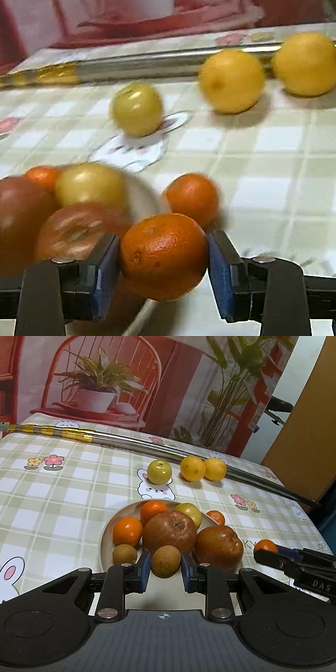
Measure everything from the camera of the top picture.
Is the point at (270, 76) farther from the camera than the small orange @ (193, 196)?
yes
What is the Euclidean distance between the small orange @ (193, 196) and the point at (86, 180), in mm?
Looks like 68 millimeters.
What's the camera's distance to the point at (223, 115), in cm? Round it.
I'd estimate 37 centimeters.
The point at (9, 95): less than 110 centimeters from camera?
yes
